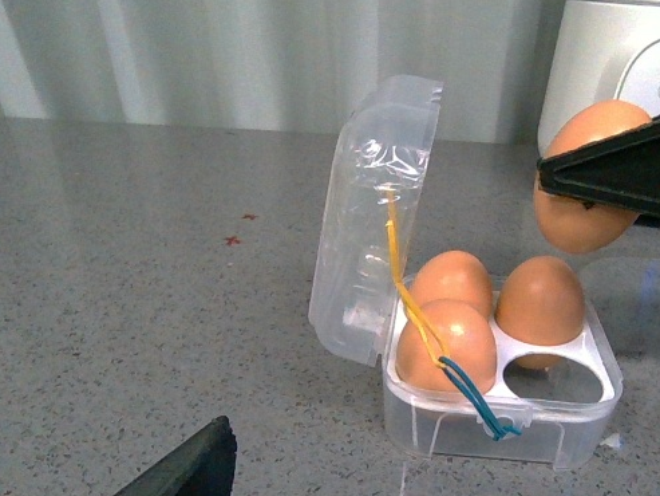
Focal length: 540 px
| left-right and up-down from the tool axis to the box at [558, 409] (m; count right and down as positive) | [+0.05, +0.06] |
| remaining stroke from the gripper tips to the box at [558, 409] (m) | 0.08 |
